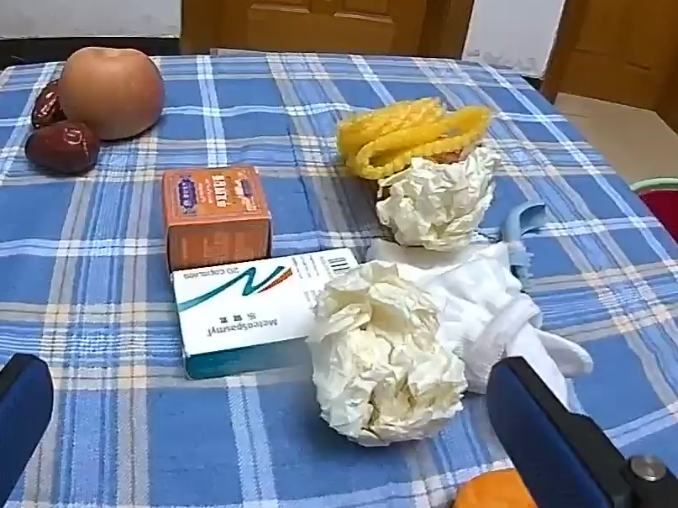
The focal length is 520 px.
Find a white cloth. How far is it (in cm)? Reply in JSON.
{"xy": [487, 320], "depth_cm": 20.7}
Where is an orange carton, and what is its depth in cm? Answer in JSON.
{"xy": [217, 217], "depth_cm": 23.1}
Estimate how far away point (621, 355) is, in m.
0.229
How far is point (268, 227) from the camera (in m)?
0.238
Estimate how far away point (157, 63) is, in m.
0.474
